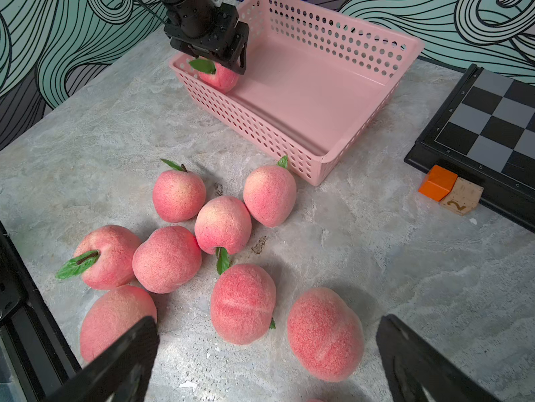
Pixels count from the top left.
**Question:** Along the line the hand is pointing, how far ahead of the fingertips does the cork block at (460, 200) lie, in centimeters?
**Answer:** 19.3

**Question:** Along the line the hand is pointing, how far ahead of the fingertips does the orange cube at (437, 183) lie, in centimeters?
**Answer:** 21.1

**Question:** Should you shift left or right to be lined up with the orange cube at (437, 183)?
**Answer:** right

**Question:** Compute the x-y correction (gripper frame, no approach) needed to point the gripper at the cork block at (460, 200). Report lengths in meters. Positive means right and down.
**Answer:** 0.248, 0.040

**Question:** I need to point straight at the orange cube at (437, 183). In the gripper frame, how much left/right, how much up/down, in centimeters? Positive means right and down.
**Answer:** 22.7, 2.6

